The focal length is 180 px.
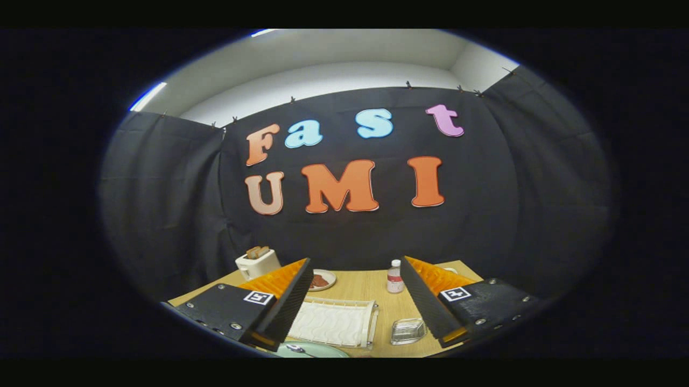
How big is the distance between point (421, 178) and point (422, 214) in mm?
191

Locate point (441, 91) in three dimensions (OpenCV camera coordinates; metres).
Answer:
(0.537, -0.730, 0.731)

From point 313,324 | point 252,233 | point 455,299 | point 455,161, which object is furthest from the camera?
point 252,233

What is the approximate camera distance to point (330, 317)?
1.473 ft

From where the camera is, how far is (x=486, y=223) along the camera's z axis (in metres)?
0.700

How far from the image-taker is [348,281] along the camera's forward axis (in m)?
0.710

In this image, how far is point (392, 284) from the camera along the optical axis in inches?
21.43

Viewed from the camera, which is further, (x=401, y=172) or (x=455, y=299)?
(x=401, y=172)

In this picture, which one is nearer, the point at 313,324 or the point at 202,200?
the point at 313,324

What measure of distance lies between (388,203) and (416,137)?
0.402m

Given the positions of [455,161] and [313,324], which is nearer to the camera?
[313,324]

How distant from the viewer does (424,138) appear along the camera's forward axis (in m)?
0.766

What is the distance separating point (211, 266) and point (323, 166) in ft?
3.344

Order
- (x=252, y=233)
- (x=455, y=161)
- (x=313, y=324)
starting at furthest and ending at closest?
(x=252, y=233)
(x=455, y=161)
(x=313, y=324)

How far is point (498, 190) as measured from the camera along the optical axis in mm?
687

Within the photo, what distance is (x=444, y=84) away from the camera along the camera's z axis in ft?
2.540

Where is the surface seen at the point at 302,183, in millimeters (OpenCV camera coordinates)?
(-242, -104, 883)

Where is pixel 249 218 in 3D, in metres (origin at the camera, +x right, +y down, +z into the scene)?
(-0.621, 0.128, 0.973)

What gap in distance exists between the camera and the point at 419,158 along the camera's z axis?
0.773 m

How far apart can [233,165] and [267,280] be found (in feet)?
3.885

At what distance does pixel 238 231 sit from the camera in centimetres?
97.6

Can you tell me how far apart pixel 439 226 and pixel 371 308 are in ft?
1.717

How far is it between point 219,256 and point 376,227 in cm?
102.0
